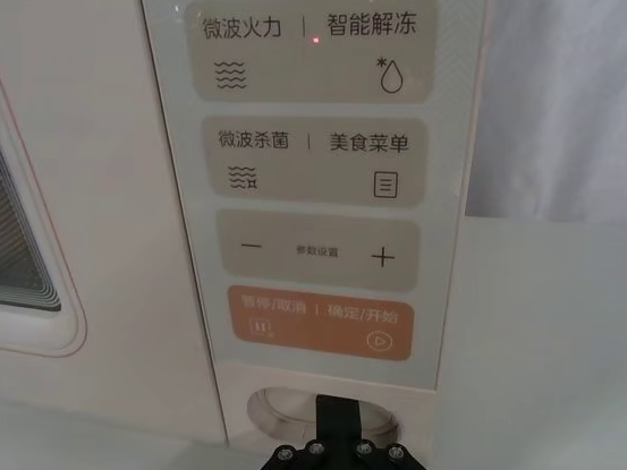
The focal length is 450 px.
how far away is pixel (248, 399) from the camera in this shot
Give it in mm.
165
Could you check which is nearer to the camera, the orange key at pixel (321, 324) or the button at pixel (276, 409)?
orange key
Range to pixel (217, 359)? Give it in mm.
158
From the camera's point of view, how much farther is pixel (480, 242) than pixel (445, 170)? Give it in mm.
247
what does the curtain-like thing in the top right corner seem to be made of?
pale fabric
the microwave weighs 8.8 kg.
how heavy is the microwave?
the microwave weighs 8.8 kg.
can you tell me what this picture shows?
a close view of a pale microwave's control panel with chinese labels, beige buttons and an orange one at the bottom, with a black gripper at the lower edge.
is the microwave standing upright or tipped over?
standing upright
